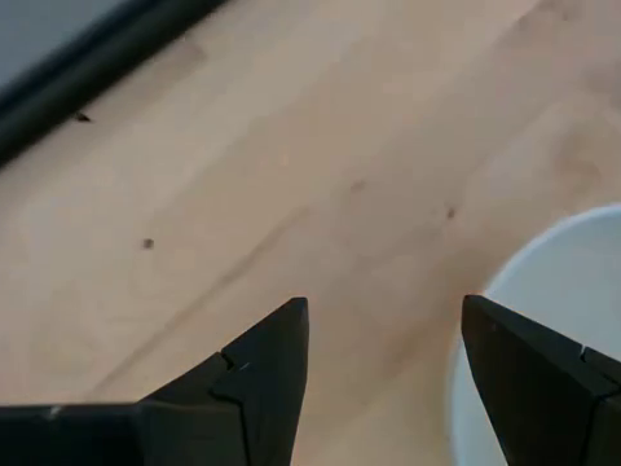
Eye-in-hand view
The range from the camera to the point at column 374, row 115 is 0.22 metres.
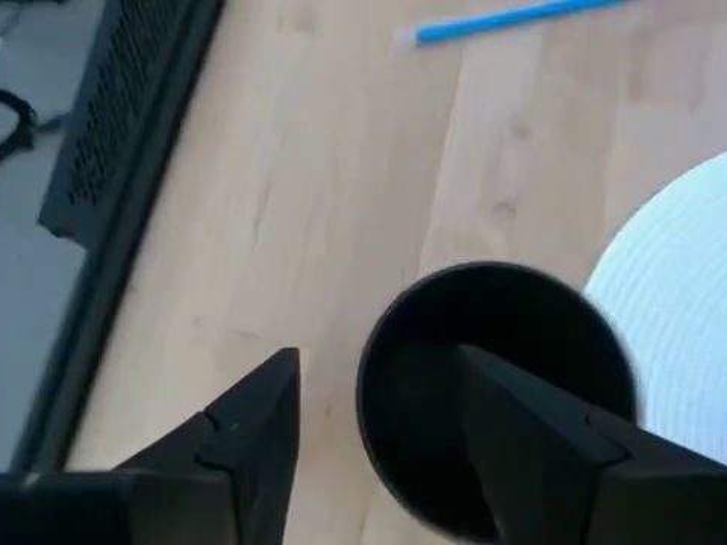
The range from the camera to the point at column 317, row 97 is 0.29 metres.
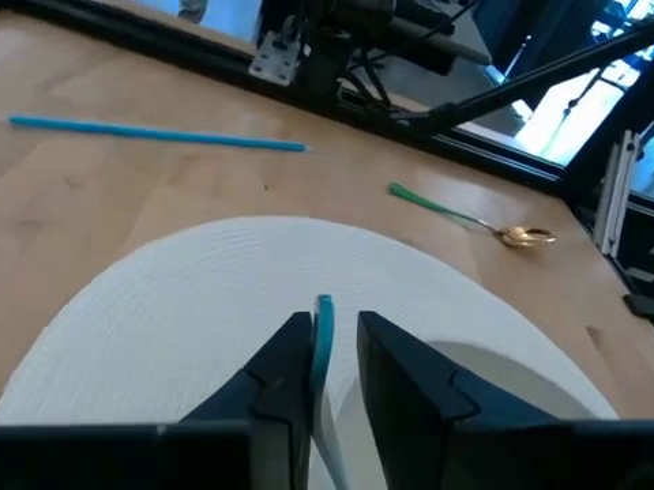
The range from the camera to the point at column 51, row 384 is 0.19 metres.
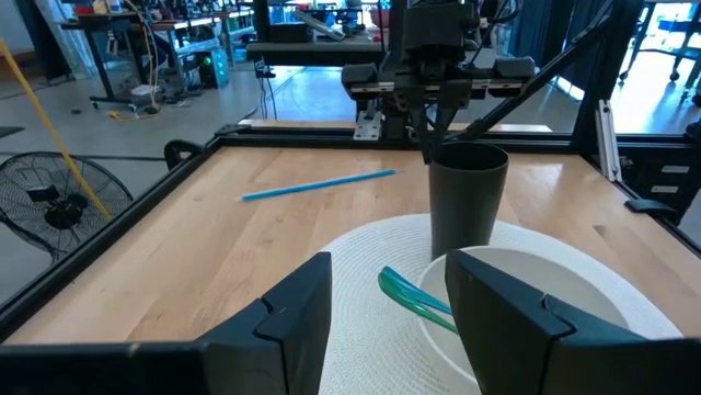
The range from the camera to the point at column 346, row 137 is 0.73 metres.
